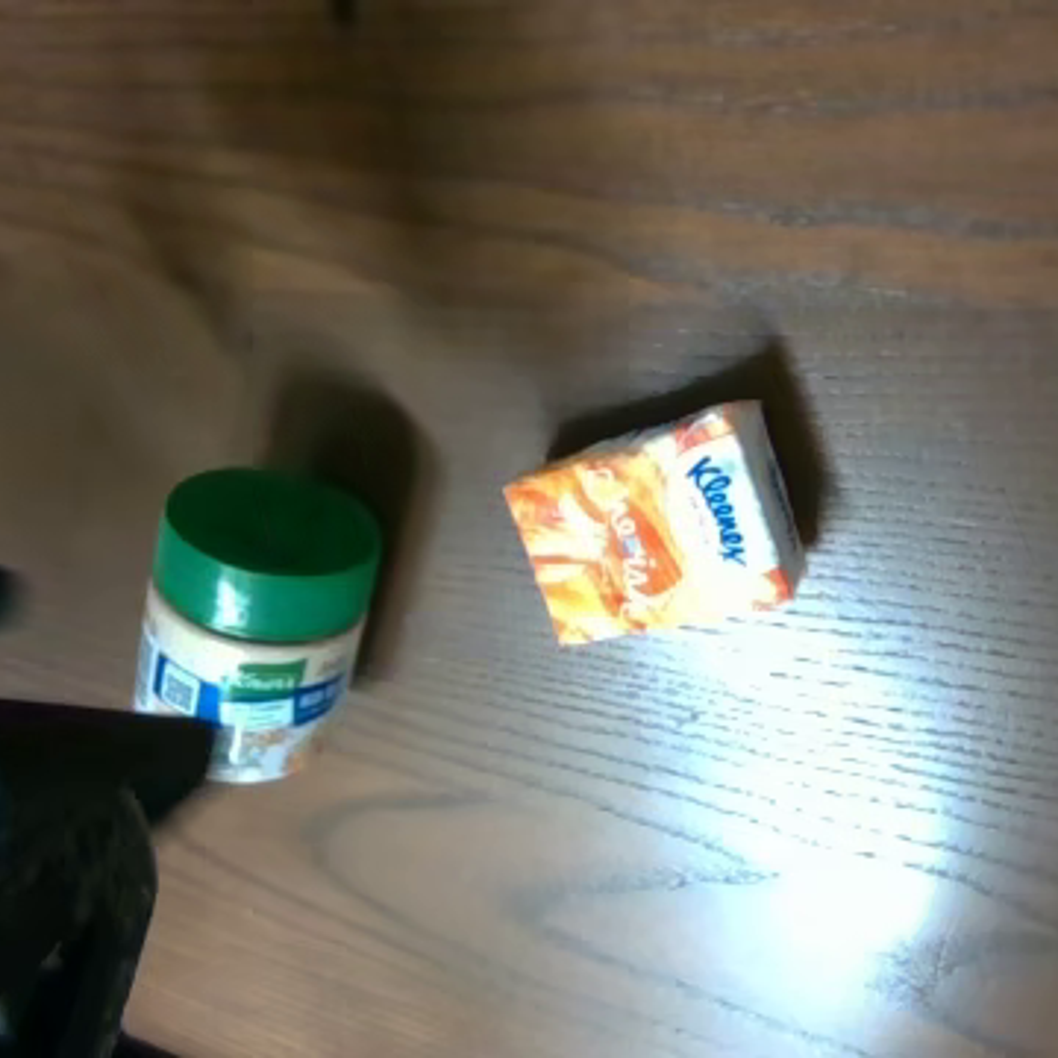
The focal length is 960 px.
1. Seen from in front of a backlit sign showing this photo, does the green-lidded jar appear to the right or left of the orange packet at column 650, row 518? Format: JSON
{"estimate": "left"}
2. In a left-right mirrored copy of this photo, which side shows the green-lidded jar, right or left? Format: JSON
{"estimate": "right"}
